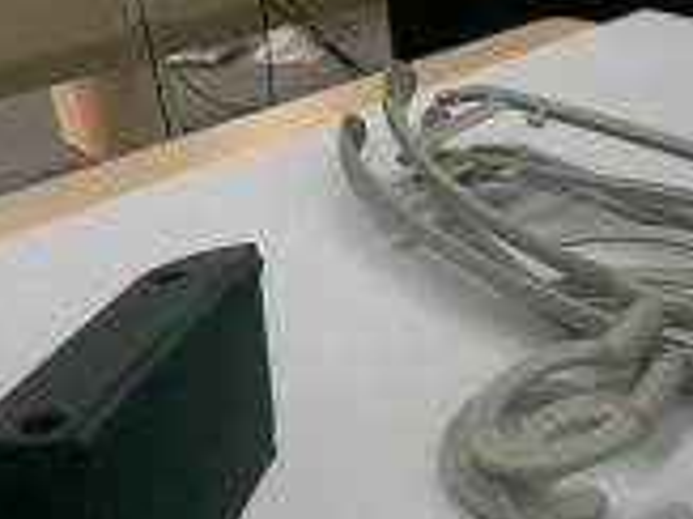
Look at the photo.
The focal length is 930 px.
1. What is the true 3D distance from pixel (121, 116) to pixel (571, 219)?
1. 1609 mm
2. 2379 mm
1
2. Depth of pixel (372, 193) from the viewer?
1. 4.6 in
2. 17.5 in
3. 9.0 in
2
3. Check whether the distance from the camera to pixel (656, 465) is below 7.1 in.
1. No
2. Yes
1
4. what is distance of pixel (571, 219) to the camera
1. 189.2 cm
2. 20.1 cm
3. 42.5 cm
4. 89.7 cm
3
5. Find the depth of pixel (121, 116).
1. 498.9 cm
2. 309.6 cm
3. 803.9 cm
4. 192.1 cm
4
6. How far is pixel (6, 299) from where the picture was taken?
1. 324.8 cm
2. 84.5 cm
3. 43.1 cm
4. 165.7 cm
3
